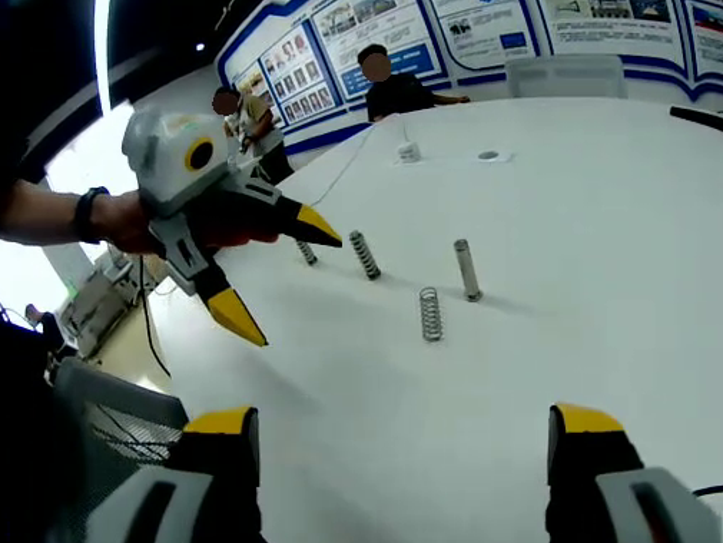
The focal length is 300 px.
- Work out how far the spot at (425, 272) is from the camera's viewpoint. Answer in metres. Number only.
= 0.304
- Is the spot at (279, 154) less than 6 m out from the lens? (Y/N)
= Y
